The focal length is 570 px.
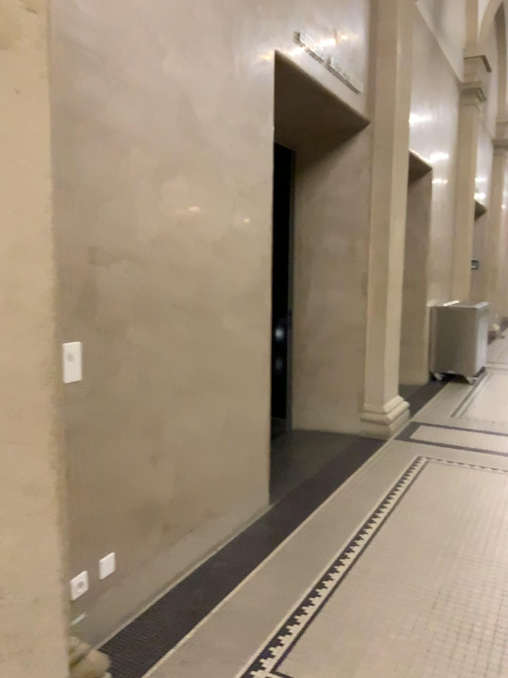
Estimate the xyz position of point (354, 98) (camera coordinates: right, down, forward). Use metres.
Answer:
(0.78, -1.88, 4.47)

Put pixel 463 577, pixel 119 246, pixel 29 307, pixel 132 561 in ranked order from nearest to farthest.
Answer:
1. pixel 29 307
2. pixel 119 246
3. pixel 132 561
4. pixel 463 577

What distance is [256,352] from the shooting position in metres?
3.36

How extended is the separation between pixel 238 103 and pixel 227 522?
228 centimetres

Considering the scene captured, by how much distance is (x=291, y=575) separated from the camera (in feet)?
9.10

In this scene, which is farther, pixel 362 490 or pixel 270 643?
pixel 362 490

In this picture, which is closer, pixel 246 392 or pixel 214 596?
pixel 214 596

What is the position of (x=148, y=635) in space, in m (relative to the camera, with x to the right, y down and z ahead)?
(-0.44, 1.22, 2.33)

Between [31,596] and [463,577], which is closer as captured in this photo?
[31,596]

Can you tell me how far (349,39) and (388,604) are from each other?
3.88 m

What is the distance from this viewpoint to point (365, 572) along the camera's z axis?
281 centimetres

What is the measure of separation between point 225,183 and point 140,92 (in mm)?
727

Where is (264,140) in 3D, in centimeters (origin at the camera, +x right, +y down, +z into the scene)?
(5, -113, 326)

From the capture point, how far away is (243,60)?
9.90 ft

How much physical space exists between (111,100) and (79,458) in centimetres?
136

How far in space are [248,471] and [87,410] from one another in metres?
1.47

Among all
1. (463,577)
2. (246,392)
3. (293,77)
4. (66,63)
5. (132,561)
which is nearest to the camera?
(66,63)

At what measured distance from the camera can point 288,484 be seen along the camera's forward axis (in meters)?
3.92

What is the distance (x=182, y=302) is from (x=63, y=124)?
97cm

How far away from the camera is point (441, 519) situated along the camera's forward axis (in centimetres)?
341

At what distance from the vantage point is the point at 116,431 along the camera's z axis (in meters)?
2.32

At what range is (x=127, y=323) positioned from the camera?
2.33 metres

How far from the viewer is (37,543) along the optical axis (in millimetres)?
1528
